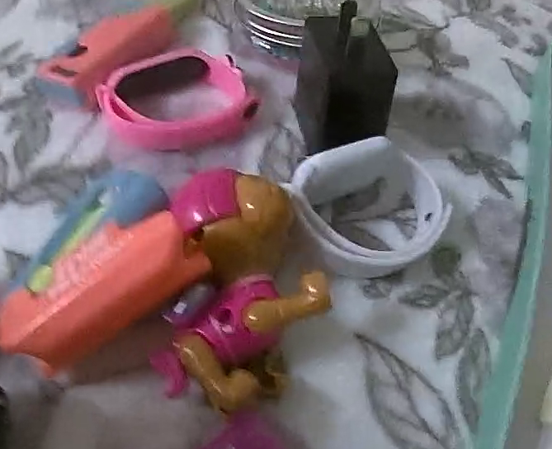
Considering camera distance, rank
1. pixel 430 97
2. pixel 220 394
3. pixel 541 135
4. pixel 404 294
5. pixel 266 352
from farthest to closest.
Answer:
pixel 430 97 > pixel 541 135 > pixel 404 294 > pixel 266 352 > pixel 220 394

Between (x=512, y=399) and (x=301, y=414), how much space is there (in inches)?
2.68

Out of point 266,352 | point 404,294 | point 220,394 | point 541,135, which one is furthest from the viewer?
point 541,135

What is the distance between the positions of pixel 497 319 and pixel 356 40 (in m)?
0.11

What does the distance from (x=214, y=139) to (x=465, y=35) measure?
170 mm

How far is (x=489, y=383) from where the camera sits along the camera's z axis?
0.538 ft

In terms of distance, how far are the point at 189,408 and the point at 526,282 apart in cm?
12.3

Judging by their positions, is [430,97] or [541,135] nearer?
[541,135]

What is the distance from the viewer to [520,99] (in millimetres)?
248

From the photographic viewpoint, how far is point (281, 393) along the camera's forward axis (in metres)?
0.16

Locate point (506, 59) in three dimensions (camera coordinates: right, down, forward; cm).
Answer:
(13.3, -10.5, 26.7)

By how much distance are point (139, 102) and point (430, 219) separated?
137mm

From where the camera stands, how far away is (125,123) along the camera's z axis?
202 mm

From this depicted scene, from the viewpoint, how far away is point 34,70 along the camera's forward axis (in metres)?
0.25

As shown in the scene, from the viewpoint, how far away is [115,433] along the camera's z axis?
0.15 metres

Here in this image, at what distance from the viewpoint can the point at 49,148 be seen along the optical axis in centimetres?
21.4

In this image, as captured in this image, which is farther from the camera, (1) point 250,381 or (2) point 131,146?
(2) point 131,146

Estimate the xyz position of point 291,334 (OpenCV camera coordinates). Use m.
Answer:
(0.005, 0.037, 0.171)

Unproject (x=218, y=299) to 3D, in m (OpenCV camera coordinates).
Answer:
(-0.018, 0.023, 0.153)

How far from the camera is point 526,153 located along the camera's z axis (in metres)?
0.23

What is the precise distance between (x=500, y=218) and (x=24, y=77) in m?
0.24

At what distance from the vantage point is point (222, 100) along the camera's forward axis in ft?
0.75

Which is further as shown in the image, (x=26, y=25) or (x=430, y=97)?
(x=26, y=25)
